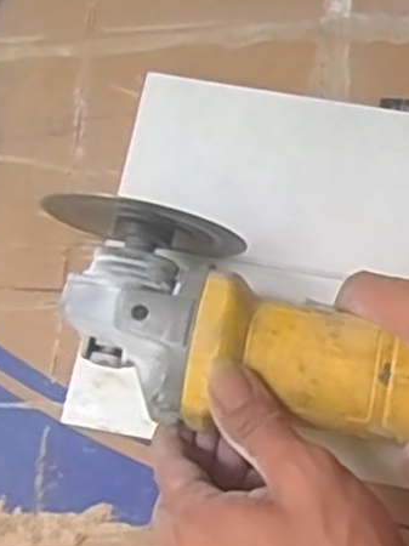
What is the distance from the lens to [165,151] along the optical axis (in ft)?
1.57

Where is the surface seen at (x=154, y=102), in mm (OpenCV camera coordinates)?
(-28, -100, 486)

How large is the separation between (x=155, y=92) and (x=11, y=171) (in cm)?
9.5

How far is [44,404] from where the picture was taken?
1.511ft

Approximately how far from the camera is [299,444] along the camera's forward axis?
0.34 meters

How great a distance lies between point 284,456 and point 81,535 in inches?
5.93

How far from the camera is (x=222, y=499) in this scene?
34.7 centimetres

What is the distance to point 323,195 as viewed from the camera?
0.46 metres

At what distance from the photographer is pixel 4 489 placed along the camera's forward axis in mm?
450

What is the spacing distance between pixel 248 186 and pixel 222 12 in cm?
11.4

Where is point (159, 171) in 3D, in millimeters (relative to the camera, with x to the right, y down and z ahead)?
(-25, -58, 478)

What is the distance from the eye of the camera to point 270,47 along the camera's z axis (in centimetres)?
49.5

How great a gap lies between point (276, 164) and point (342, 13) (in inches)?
4.22

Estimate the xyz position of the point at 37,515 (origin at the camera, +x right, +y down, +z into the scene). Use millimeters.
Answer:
(-84, 123, 447)

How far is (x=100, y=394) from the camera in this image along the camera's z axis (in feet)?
1.48

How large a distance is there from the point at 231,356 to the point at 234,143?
0.507 feet

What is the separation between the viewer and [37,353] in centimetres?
46.9

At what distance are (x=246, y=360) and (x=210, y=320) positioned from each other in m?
0.03
